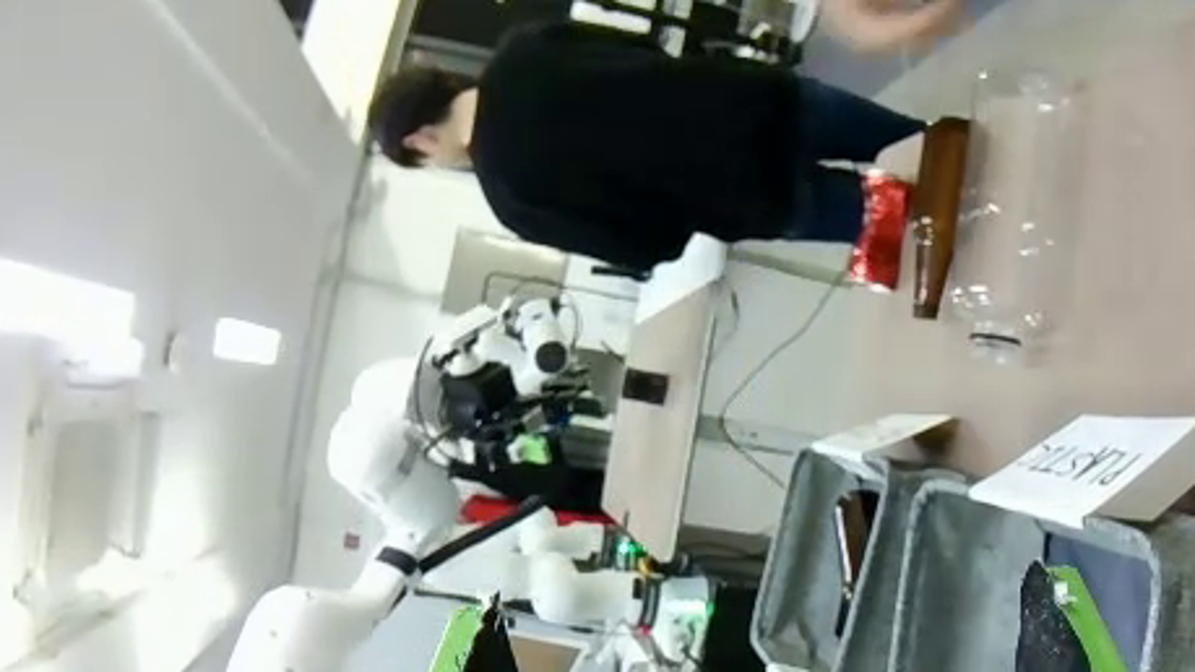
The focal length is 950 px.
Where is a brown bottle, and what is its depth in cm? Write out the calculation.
Location: (938, 199)
Endpoints: (920, 319), (949, 117)
Apparent span = sqrt((949 - 920)**2 + (319 - 117)**2) = 204 px
Actual span ~ 19.7 cm
Distance from the camera = focal length * actual span / apparent span = 950 * 19.7 / 204 = 91.7 cm
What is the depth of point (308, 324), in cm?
479.8
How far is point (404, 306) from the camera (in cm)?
537.0
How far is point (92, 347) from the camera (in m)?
2.45
